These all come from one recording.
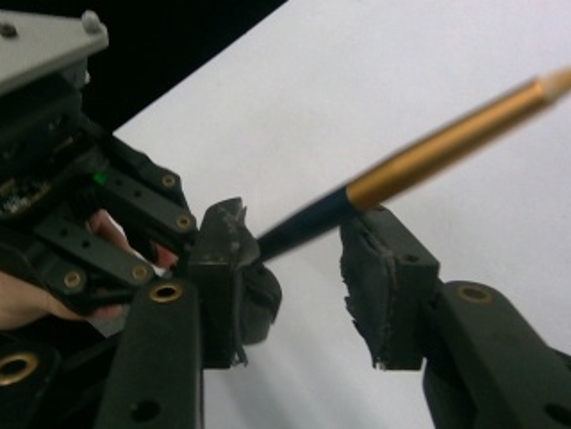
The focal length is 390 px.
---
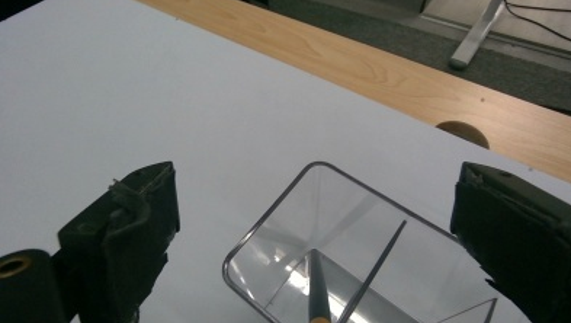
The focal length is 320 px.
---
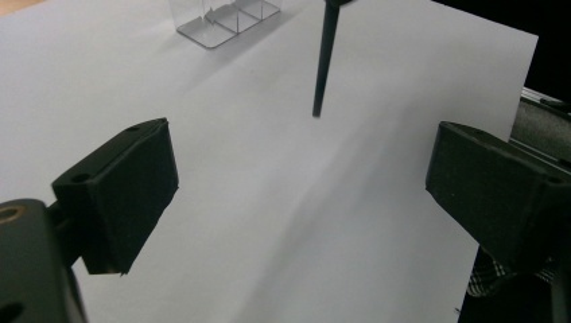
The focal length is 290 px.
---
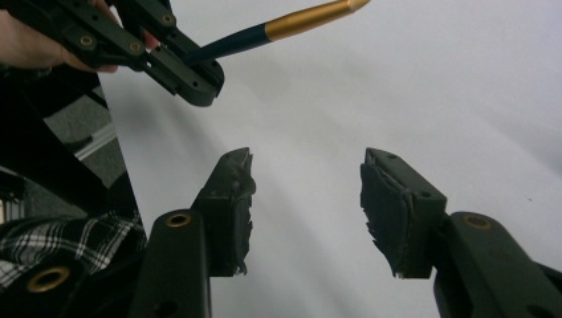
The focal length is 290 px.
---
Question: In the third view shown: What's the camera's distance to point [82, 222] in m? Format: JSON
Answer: {"result_m": 0.062}

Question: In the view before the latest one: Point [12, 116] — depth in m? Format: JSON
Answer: {"result_m": 0.237}

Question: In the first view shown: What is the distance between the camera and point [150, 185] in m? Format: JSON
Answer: {"result_m": 0.160}

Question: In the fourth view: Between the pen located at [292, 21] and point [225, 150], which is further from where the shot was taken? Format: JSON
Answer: {"result": "point [225, 150]"}

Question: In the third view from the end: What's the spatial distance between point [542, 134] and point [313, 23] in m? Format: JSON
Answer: {"result_m": 1.325}

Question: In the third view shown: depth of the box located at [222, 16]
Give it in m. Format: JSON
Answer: {"result_m": 0.332}

